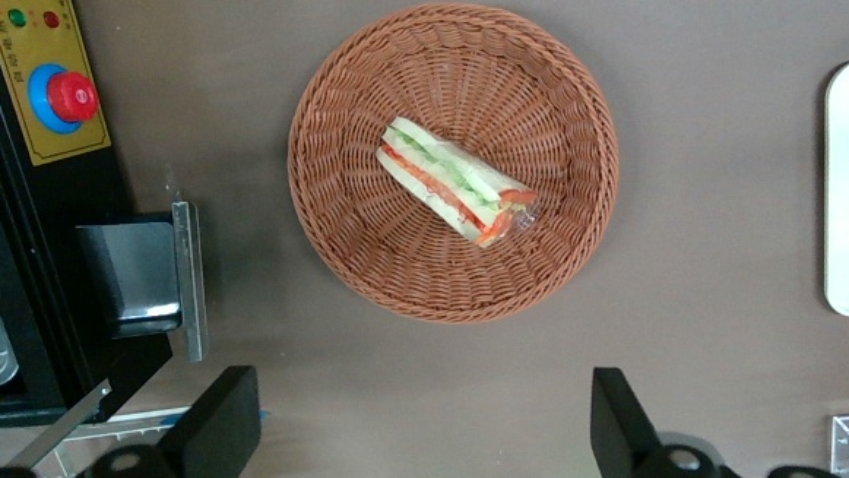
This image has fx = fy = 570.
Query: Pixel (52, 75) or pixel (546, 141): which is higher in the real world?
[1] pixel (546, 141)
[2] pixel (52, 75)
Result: 2
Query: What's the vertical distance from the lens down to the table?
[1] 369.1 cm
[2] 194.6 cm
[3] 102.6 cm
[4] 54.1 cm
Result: 4
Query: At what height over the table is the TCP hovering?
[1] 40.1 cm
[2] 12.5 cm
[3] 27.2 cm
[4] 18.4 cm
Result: 1
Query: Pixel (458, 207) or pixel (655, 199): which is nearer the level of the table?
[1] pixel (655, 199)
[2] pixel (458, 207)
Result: 1
